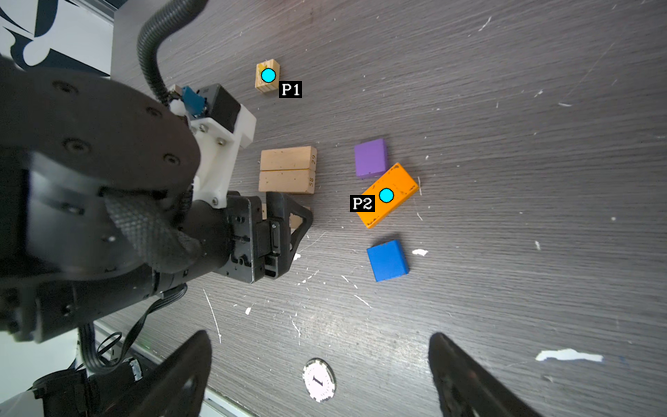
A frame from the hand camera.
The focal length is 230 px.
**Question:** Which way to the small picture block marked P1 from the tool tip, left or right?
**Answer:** left

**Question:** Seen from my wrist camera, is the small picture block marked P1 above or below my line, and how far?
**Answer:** up by 97 millimetres

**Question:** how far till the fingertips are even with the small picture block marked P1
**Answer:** 281 millimetres

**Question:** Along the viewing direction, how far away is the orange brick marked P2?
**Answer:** 217 millimetres

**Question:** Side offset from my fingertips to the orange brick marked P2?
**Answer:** right by 64 millimetres

